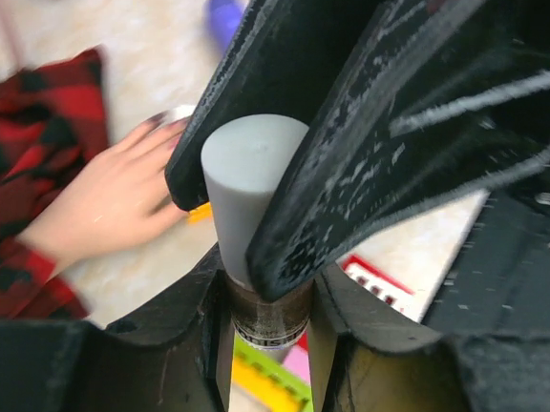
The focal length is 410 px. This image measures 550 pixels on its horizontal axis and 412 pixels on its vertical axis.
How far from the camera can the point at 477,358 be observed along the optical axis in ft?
0.108

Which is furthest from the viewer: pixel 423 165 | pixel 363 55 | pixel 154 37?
pixel 154 37

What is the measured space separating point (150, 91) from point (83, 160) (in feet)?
0.400

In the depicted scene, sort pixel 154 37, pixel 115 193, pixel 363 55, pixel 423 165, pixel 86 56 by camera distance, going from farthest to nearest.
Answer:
pixel 154 37 → pixel 86 56 → pixel 115 193 → pixel 423 165 → pixel 363 55

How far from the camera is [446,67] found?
0.244 feet

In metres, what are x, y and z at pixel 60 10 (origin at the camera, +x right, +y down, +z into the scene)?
(-0.257, -0.235, 0.481)

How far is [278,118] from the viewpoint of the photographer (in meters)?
0.086

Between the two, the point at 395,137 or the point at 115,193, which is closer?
the point at 395,137

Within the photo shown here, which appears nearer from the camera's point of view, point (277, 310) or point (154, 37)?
point (277, 310)

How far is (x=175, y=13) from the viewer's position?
49.7 cm

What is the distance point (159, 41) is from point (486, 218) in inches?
16.39

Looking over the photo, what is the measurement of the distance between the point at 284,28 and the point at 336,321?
59 millimetres

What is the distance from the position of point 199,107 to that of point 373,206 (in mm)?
42

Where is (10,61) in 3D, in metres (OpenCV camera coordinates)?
(-0.295, -0.161, 0.447)

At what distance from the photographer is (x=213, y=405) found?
0.085 metres

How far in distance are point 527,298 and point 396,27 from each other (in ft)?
1.394

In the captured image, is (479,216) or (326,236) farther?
(479,216)

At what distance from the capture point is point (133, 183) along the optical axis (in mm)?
340

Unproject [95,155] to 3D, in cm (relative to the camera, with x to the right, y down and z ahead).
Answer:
(-16.4, -4.6, 37.1)

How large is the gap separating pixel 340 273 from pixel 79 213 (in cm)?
27.6

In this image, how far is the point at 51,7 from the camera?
0.481 meters

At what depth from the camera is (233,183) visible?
0.241 feet

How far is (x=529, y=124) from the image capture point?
0.096 meters
